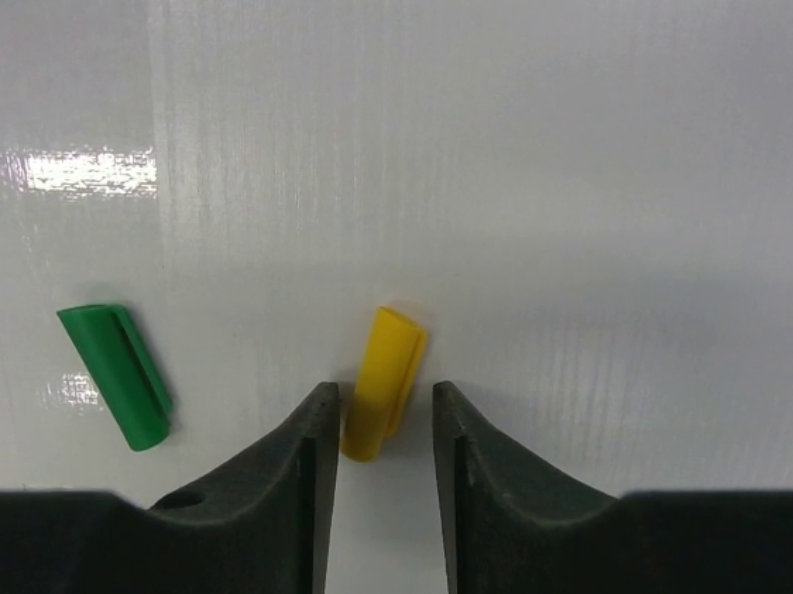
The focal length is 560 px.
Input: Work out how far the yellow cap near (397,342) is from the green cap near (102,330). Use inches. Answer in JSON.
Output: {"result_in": 2.9}
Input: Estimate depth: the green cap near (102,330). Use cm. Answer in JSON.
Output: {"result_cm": 13.8}
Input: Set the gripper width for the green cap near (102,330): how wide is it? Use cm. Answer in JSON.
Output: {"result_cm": 1.4}
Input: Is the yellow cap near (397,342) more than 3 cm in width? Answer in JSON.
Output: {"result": false}
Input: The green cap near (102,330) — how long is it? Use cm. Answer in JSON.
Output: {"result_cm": 4.0}
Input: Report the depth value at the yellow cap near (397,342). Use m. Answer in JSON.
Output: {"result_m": 0.137}
